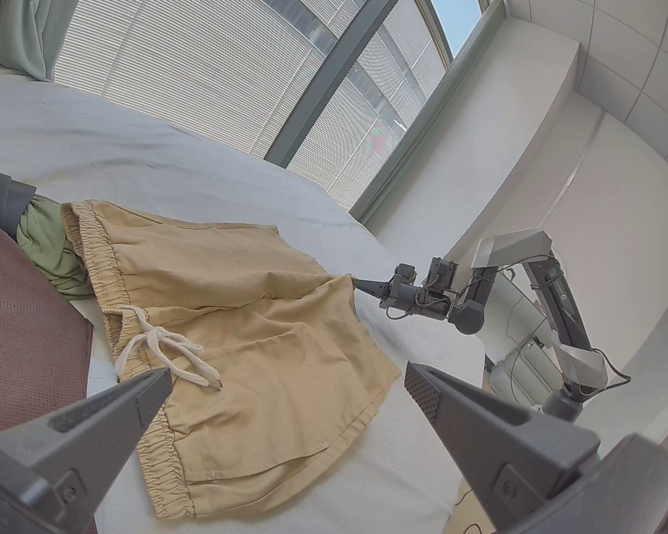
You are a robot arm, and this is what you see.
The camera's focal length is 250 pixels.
**If I'm looking through this camera, how far away is point (309, 37) (feet)? Tell me briefly.**
That's 3.4 ft.

**Estimate the depth separation of point (421, 104) relative to point (83, 385). (Unit: feet) Tell me briefly.**
About 6.0 ft further away.

**Tell me the distance from the viewpoint to point (396, 230). (Unit: feet) Tell me briefly.**
About 7.3 ft.

**Check whether the distance from the camera to point (476, 146) is below 2.8 ft.**
No.

**Looking at this photo, what's the depth of point (436, 240) (feet)? Tell me briefly.**
It's roughly 6.8 ft from the lens.

**Need depth of point (219, 77) from the camera. (Unit: feet) Tell me briefly.**
Estimated at 3.0 ft.

